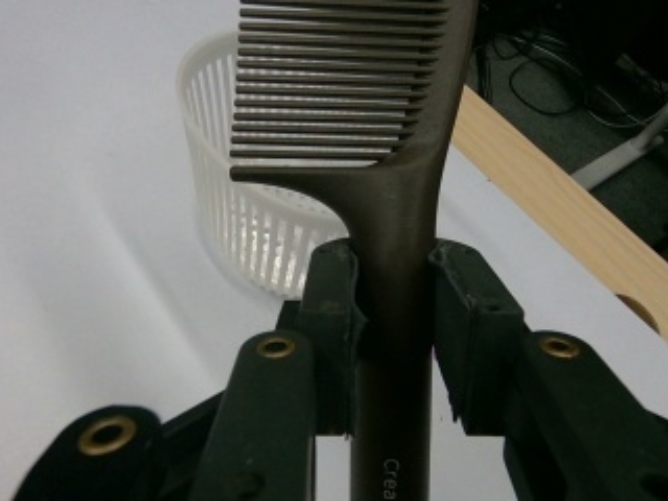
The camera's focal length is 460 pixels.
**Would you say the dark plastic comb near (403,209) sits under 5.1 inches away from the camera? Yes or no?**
Yes.

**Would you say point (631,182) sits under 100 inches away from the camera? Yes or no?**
Yes.

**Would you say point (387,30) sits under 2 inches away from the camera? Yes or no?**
No.

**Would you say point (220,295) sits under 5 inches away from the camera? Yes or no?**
No.

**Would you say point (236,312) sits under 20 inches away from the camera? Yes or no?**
Yes.

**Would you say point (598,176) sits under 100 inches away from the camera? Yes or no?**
Yes.

